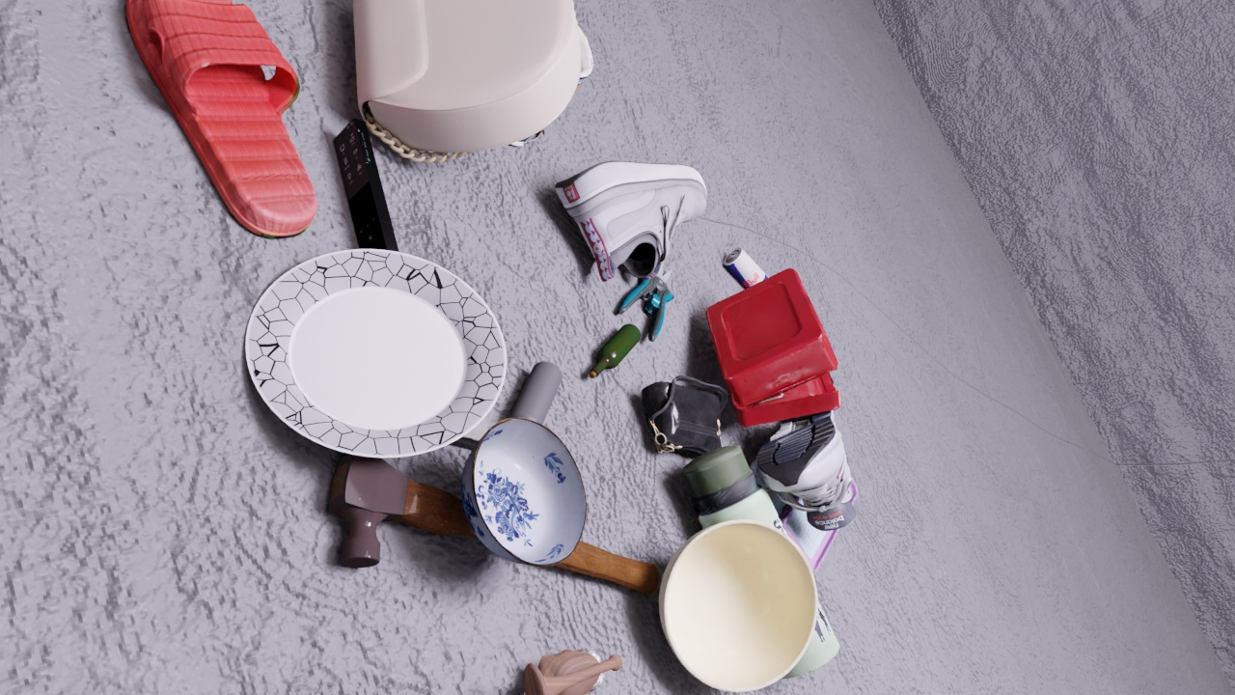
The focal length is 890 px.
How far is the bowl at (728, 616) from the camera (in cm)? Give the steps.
Opposite edges: (738, 520), (738, 692)
Actual size across the view ≈ 16.1 cm
Size in pixels = 692 − 520 = 172 px
Depth = focal length × actual size / size in pixels = 890 × 16.1 / 172 = 83.3 cm
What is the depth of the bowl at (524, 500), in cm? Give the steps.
Opposite edges: (524, 418), (524, 563)
Actual size across the view ≈ 11.1 cm
Size in pixels = 563 − 418 = 145 px
Depth = focal length × actual size / size in pixels = 890 × 11.1 / 145 = 68.1 cm
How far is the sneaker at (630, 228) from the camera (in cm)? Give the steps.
Opposite edges: (554, 190), (708, 190)
Actual size across the view ≈ 18.1 cm
Size in pixels = 708 − 554 = 154 px
Depth = focal length × actual size / size in pixels = 890 × 18.1 / 154 = 104.6 cm
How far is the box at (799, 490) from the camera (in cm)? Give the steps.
Opposite edges: (829, 413), (812, 569)
Actual size across the view ≈ 19.3 cm
Size in pixels = √((829 − 812)² + (569 − 413)²) = 157 px
Depth = focal length × actual size / size in pixels = 890 × 19.3 / 157 = 109.4 cm
